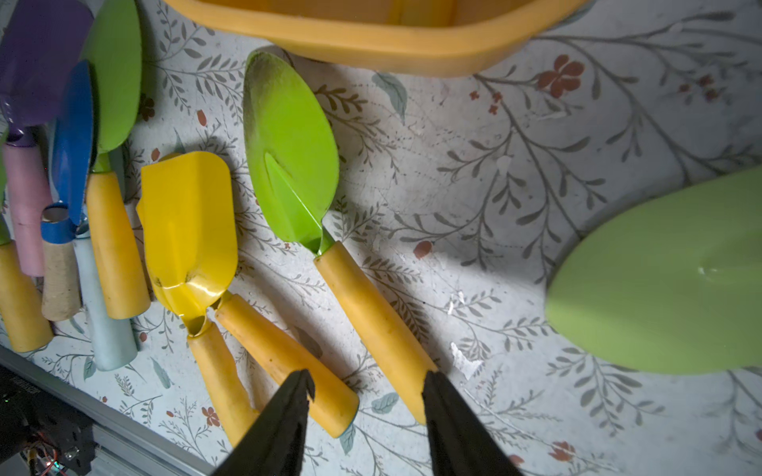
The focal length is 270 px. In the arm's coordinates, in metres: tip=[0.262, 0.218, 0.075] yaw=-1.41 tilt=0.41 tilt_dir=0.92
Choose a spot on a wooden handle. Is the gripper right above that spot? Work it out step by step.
Wooden handle: at (403, 361)
Where the gripper would land: (395, 324)
Error right in the image ≈ 0.004 m
Error up in the image ≈ -0.017 m
Image right, in the arm's axes = (cos(yaw), sin(yaw)) = (cos(-1.41), sin(-1.41)) = (0.160, -0.987)
Image up, in the arm's axes = (-sin(yaw), cos(yaw)) = (0.987, 0.160)
Move = error right × image right + error up × image up = 0.004 × (0.160, -0.987) + (-0.017) × (0.987, 0.160) = (-0.016, -0.007) m
Goal = tip + move = (0.262, 0.218) + (-0.016, -0.007) = (0.246, 0.211) m
Length of the move = √((-0.016)² + (-0.007)²) = 0.017 m
Lined up (within 0.02 m)? 0.017 < 0.02, so yes
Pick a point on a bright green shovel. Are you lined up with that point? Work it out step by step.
Bright green shovel: at (112, 45)
Where the gripper would land: (395, 324)
Error right in the image ≈ -0.179 m
Error up in the image ≈ 0.142 m
Image right, in the arm's axes = (cos(yaw), sin(yaw)) = (cos(-1.41), sin(-1.41)) = (0.160, -0.987)
Image up, in the arm's axes = (-sin(yaw), cos(yaw)) = (0.987, 0.160)
Move = error right × image right + error up × image up = -0.179 × (0.160, -0.987) + 0.142 × (0.987, 0.160) = (0.112, 0.199) m
Goal = tip + move = (0.262, 0.218) + (0.112, 0.199) = (0.374, 0.417) m
Length of the move = √(0.112² + 0.199²) = 0.228 m
Lined up (within 0.02 m)? 0.228 ≥ 0.02, so no
